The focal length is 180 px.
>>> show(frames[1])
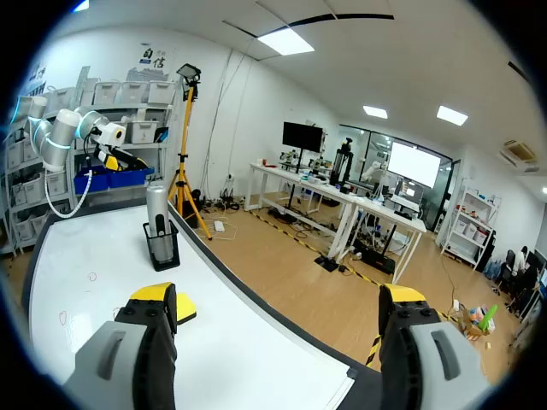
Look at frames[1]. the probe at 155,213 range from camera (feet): 1.1
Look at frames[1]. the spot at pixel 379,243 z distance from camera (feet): 7.7
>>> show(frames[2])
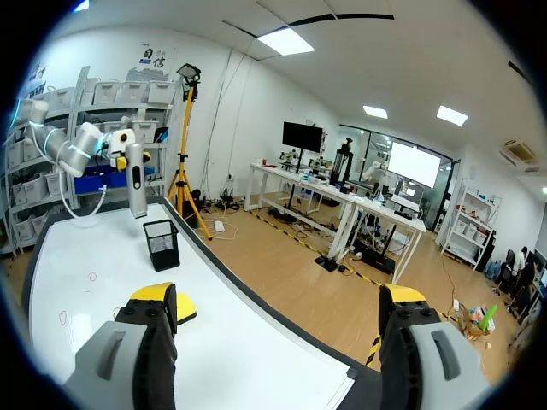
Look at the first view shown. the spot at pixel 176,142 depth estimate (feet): 6.6
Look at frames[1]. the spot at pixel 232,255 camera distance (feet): 5.6
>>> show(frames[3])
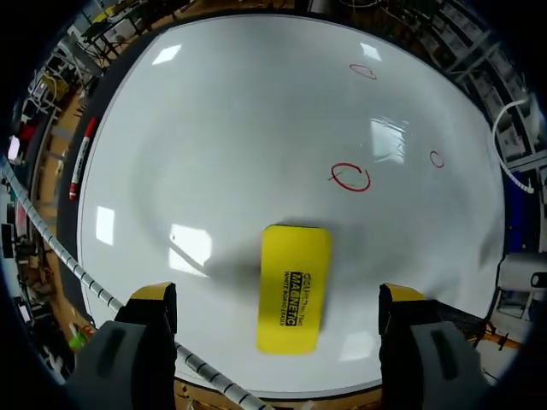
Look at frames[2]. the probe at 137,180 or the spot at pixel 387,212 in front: probe at 137,180
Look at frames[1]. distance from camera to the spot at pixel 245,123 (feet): 9.3
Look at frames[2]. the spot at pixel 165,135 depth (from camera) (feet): 4.9
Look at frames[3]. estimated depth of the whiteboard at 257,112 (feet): 0.5
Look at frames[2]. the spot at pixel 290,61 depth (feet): 7.6
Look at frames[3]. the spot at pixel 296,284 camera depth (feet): 0.4
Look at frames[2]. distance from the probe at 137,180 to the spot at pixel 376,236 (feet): 9.6
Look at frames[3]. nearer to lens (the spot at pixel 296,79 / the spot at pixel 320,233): spot at pixel 320,233
